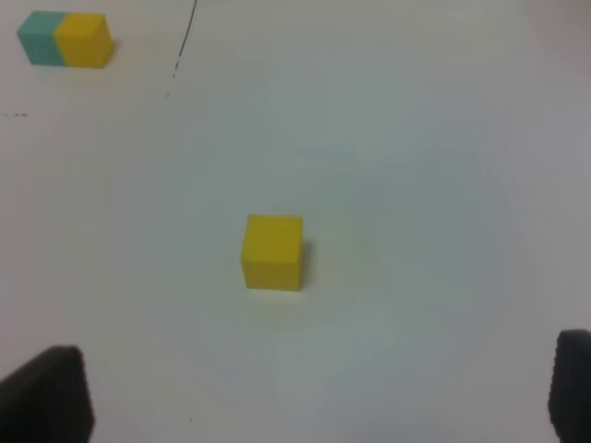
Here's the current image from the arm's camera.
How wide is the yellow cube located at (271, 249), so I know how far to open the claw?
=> It measures about 1.6 inches.
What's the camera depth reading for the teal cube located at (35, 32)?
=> 21.7 inches or so.
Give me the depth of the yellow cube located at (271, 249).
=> I'd say 15.1 inches.
